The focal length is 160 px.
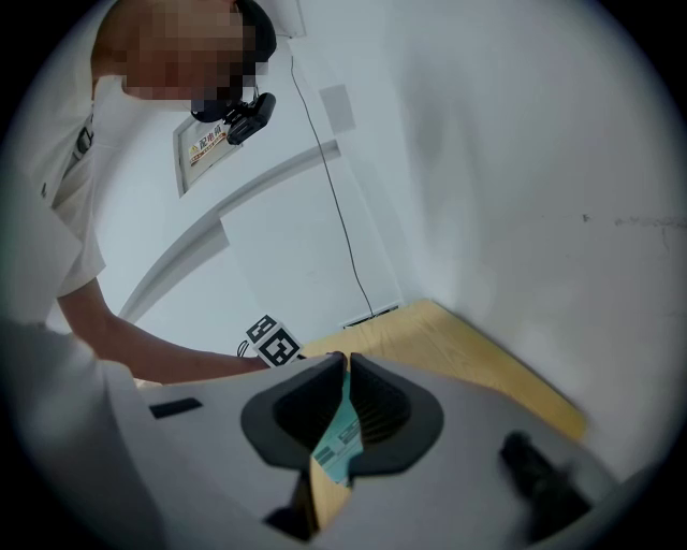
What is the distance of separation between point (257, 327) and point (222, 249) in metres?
0.831

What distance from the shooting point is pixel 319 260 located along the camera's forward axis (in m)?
0.731

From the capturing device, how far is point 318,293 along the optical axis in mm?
762

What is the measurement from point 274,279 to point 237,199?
17.50 inches

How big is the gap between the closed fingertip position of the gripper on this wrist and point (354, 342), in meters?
0.456

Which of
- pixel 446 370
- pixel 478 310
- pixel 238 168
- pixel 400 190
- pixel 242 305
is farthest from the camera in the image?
pixel 242 305

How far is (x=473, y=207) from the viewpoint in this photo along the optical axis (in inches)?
9.70

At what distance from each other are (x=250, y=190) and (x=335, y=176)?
0.413 metres

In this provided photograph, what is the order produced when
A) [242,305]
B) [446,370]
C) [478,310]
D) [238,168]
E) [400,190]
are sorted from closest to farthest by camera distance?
1. [446,370]
2. [478,310]
3. [400,190]
4. [238,168]
5. [242,305]

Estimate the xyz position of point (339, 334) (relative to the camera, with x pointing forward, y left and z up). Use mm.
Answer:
(609, 26, -236)

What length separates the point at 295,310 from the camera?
78.0 centimetres

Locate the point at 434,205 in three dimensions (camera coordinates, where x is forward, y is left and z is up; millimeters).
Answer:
(371, -227, 177)

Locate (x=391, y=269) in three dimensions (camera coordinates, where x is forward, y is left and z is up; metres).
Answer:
(0.711, -0.202, 0.023)

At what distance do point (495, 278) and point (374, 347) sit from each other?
36.5 cm

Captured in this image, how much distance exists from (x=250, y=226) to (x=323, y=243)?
0.370 metres

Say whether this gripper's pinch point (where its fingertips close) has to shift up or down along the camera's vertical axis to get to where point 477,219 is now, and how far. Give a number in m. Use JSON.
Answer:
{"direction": "up", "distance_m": 0.157}

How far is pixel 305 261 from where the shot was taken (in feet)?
2.403

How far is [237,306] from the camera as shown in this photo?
34.74 inches

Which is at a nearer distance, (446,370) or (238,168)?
(446,370)

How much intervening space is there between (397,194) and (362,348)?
545 mm

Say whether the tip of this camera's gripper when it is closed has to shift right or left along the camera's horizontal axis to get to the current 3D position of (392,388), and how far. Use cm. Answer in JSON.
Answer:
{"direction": "right", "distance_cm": 2.8}

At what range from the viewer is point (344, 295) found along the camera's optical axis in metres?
0.764

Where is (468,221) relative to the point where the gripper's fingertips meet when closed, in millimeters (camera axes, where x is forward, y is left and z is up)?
(170, -257, 160)

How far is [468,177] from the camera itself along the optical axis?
0.740 ft

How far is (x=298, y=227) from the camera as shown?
2.301 feet

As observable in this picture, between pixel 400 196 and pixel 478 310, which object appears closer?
pixel 478 310
